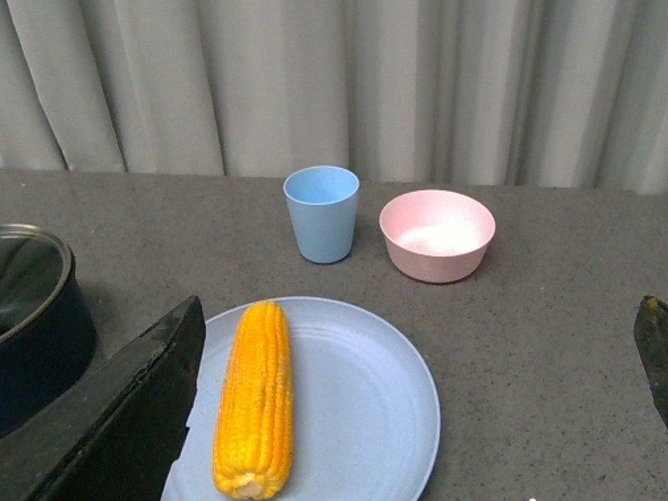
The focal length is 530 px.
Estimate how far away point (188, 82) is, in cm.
66.3
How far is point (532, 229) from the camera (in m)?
0.620
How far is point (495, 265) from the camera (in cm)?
56.0
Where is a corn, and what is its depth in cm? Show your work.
Position in the image: (254, 397)
Opposite edges: (221, 399), (292, 401)
Span in the image = √((292 − 221)² + (401 − 399)²) = 71 px
Physical span ≈ 5.0 cm
Depth = focal length × physical span ÷ span in the image = 530 × 5.0 ÷ 71 = 37.3 cm
